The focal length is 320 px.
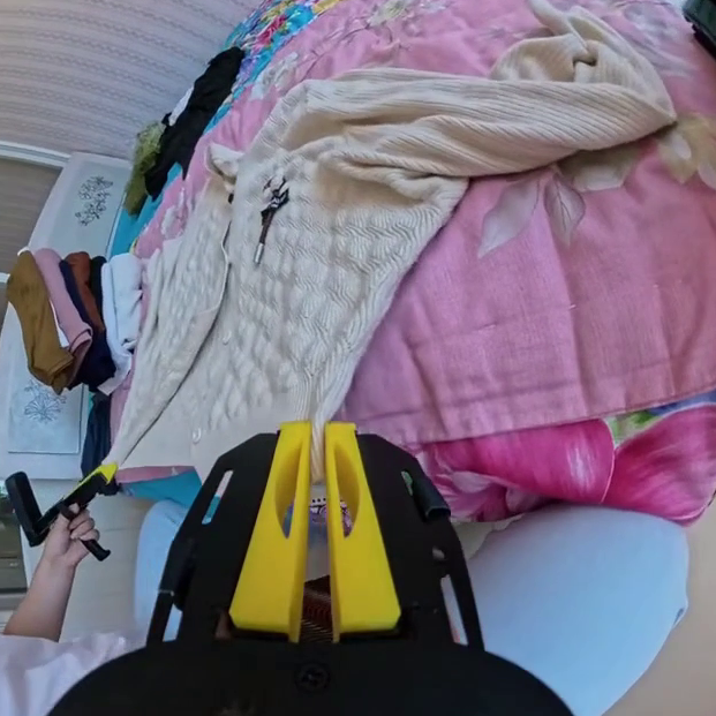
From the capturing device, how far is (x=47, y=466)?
3.071 feet

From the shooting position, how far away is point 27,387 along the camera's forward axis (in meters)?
0.944

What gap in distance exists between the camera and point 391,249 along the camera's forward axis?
209 millimetres

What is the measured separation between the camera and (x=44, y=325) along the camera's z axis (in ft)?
1.702

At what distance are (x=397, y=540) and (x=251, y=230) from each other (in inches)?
14.78

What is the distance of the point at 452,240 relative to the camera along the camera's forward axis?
8.06 inches

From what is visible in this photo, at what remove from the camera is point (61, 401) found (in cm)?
104.8

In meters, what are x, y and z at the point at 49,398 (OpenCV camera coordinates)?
(-1.348, 0.105, 1.009)

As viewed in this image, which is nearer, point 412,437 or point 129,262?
point 412,437

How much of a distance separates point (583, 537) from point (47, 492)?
1.723m

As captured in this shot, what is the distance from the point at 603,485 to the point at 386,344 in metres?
0.154

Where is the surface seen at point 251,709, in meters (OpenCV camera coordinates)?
(-0.014, 0.051, 0.027)

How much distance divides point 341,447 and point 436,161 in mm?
196

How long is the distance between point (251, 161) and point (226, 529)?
46.9 centimetres

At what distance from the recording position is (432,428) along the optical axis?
0.200 meters

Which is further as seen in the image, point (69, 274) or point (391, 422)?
point (69, 274)

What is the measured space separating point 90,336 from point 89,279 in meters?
0.184

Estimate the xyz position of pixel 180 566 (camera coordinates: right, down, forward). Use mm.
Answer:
(-39, 45, 55)

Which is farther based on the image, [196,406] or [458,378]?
[196,406]

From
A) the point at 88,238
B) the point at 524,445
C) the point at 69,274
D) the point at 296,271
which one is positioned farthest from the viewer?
the point at 88,238

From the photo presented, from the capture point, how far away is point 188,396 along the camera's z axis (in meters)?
0.387

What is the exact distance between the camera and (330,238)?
259 mm

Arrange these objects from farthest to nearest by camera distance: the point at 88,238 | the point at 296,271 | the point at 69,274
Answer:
the point at 88,238 > the point at 69,274 > the point at 296,271
